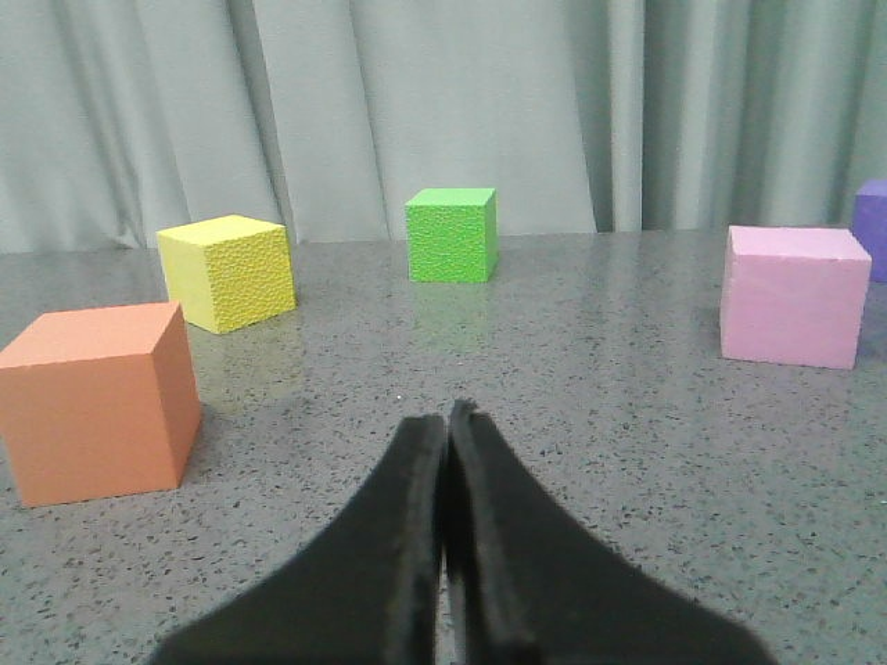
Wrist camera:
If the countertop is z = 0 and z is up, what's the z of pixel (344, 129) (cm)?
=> 10.5 centimetres.
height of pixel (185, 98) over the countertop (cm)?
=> 13.7 centimetres.
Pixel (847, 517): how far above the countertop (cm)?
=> 0.0 centimetres.
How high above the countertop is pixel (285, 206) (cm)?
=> 3.5 centimetres.
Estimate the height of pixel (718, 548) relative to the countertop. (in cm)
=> 0.0 centimetres.
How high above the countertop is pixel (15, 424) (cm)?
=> 3.9 centimetres.
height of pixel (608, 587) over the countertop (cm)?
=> 11.5 centimetres.
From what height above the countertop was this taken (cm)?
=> 16.5 centimetres.
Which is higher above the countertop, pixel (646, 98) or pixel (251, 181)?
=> Pixel (646, 98).
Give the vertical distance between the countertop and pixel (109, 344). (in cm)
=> 6.3 centimetres.
